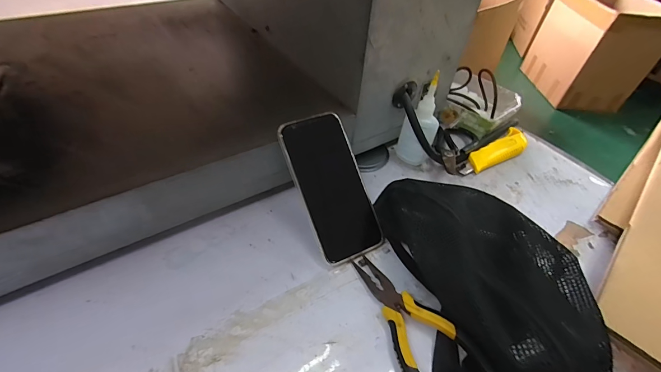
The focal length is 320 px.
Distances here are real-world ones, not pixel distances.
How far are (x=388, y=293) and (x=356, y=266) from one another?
0.150ft

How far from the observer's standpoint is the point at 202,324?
0.306m

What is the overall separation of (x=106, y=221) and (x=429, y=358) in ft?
1.069

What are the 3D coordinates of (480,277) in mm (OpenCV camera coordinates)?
(137, 83, 293)

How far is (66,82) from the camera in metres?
0.417

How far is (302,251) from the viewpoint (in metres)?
0.365

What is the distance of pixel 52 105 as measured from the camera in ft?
1.231

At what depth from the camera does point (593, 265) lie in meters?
0.389

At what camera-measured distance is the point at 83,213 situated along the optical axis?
0.286m

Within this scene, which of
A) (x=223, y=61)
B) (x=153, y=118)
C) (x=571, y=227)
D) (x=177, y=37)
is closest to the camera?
(x=153, y=118)

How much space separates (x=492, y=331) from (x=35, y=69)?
0.624 meters

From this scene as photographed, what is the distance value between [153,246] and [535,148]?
0.582 metres

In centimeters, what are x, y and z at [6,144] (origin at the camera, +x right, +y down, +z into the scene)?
(-32.1, -4.1, 32.0)

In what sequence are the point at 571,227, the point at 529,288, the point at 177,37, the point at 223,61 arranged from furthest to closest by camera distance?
the point at 177,37
the point at 223,61
the point at 571,227
the point at 529,288

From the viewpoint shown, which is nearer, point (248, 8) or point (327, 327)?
point (327, 327)

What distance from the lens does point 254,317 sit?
31.3 cm

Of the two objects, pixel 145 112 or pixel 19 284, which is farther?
pixel 145 112

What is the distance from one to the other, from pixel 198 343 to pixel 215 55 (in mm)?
415

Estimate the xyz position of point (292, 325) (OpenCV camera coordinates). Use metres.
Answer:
(-0.036, 0.134, 0.309)

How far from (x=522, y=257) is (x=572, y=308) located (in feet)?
0.183

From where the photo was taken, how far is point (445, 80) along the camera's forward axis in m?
0.479

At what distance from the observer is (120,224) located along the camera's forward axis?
314mm

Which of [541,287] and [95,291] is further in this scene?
[95,291]
